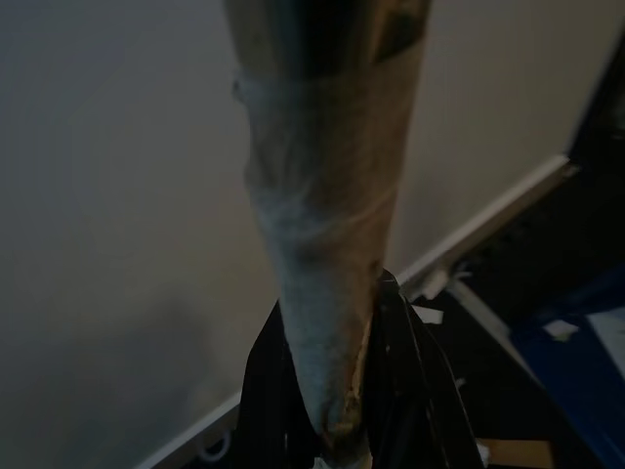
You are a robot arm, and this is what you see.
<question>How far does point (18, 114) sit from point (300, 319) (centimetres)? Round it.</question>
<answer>about 26 cm</answer>
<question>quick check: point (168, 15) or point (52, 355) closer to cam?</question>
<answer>point (168, 15)</answer>
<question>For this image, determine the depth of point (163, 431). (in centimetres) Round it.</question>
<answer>about 55 cm</answer>
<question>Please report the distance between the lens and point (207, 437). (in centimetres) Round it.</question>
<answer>about 61 cm</answer>
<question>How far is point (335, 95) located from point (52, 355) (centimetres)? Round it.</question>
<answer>about 41 cm</answer>
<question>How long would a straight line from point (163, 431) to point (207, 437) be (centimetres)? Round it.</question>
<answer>about 8 cm</answer>
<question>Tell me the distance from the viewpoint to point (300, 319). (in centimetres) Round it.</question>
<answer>about 6 cm</answer>
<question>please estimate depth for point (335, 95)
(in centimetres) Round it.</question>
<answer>about 6 cm</answer>
